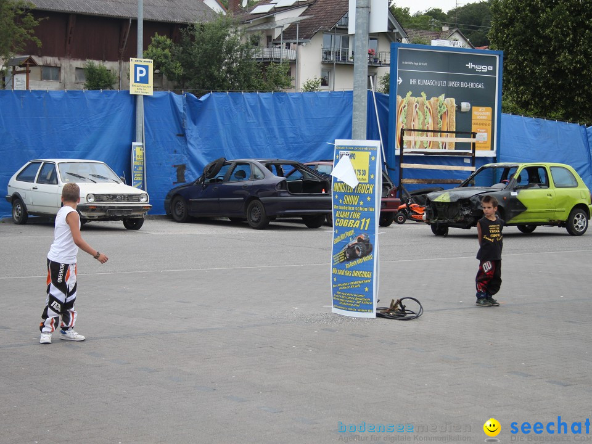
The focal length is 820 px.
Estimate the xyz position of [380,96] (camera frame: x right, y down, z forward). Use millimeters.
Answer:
(2586, -3855, 25211)

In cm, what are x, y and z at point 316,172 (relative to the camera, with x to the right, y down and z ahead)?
(48, -117, 1961)

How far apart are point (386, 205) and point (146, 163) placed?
6.66 m

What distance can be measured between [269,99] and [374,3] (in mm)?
14754

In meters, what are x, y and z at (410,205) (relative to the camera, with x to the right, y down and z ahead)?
(3.07, -0.44, 22.06)

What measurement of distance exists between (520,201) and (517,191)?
0.81 ft

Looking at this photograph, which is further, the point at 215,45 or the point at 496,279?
the point at 215,45

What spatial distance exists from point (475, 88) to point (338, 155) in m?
18.1

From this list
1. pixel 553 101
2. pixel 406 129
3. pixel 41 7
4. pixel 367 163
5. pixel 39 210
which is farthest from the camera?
pixel 41 7

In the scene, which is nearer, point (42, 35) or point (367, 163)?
point (367, 163)

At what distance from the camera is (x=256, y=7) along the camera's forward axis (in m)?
72.5

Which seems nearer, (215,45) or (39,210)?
(39,210)

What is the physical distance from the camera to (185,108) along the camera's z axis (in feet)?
74.6

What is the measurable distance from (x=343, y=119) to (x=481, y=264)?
1492cm

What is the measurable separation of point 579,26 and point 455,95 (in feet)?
45.7

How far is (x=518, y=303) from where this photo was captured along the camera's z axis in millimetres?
10133

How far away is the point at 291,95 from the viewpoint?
937 inches

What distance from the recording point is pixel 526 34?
1468 inches

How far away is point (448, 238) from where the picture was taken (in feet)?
60.7

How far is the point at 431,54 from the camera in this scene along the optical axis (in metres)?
25.1

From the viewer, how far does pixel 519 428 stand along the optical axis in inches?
201

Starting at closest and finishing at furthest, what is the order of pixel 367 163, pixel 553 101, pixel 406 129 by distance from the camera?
pixel 367 163 < pixel 406 129 < pixel 553 101

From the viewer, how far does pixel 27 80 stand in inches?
1304
